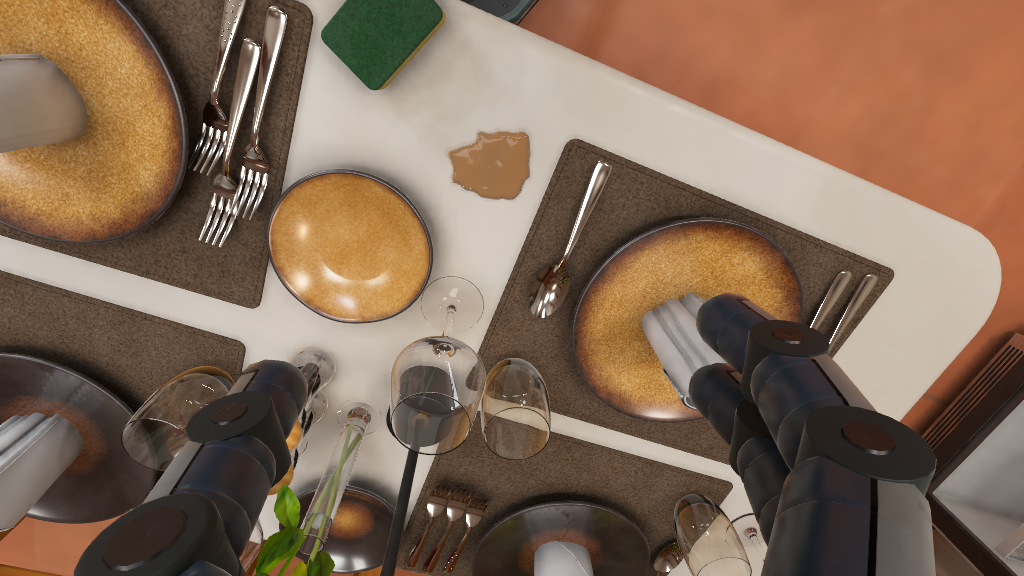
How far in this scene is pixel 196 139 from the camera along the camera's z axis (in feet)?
1.564

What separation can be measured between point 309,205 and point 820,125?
1.278 meters

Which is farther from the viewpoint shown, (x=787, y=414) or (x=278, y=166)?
(x=278, y=166)

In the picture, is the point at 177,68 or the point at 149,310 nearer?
the point at 177,68

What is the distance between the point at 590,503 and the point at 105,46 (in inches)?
29.33

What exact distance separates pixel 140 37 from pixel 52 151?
0.161 m

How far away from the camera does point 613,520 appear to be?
2.264 feet

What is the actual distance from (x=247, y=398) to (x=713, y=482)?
28.88 inches

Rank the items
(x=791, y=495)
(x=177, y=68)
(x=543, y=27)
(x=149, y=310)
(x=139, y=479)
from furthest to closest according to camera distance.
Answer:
(x=543, y=27) > (x=139, y=479) > (x=149, y=310) > (x=177, y=68) > (x=791, y=495)

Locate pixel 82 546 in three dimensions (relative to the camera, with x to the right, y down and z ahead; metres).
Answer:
(-1.569, 0.944, 1.747)

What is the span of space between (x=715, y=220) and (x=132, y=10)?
588 millimetres

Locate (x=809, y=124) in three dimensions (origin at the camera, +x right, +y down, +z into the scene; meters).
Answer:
(0.759, -0.417, 1.221)

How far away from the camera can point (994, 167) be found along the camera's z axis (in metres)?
1.283

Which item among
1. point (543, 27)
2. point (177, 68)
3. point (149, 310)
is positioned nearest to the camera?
point (177, 68)

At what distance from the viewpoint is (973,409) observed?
150.4cm

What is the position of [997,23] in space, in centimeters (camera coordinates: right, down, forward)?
(115.7, -63.0, 114.0)

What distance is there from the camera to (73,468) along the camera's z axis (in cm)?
63.4

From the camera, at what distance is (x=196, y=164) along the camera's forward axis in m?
0.470

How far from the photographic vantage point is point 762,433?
0.095 metres

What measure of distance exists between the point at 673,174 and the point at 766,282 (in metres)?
0.169

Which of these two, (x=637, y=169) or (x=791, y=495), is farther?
(x=637, y=169)

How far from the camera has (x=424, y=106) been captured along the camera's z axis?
18.66 inches

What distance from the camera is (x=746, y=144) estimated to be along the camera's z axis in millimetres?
500
